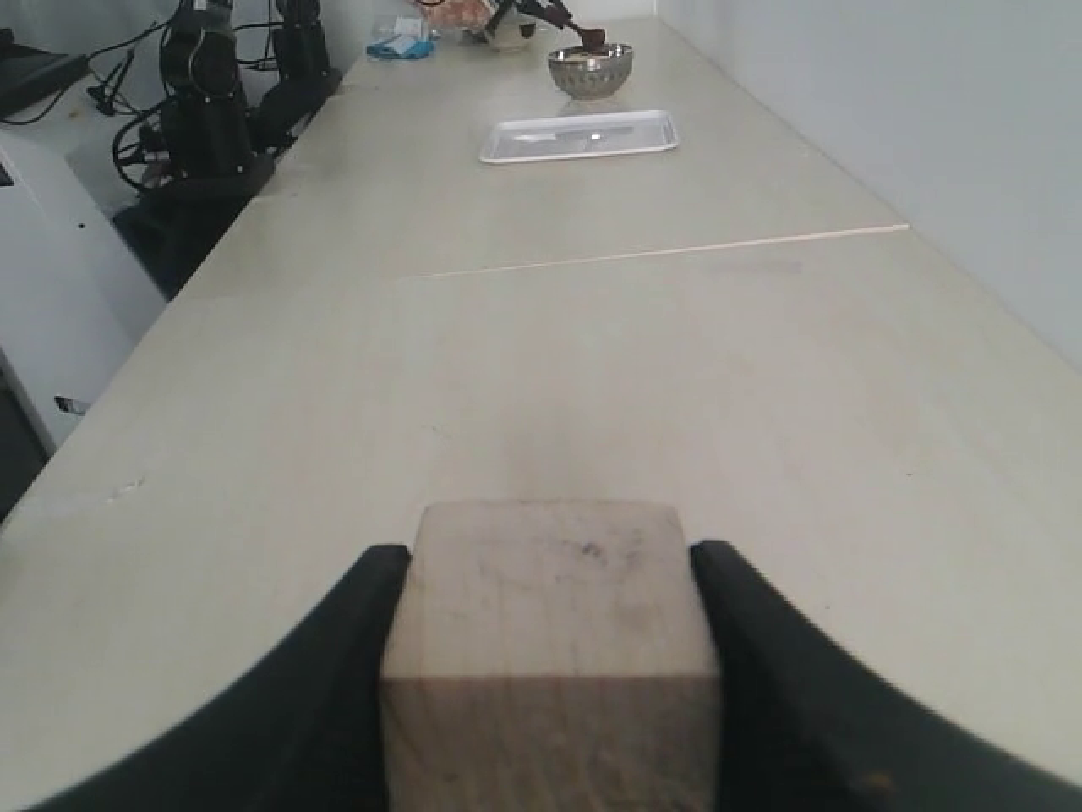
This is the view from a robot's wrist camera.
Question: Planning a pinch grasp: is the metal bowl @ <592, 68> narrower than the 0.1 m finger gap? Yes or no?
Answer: yes

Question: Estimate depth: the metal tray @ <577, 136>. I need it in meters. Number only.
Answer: 1.155

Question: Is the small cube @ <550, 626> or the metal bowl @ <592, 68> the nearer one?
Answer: small cube

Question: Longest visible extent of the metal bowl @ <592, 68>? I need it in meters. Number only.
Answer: 0.126

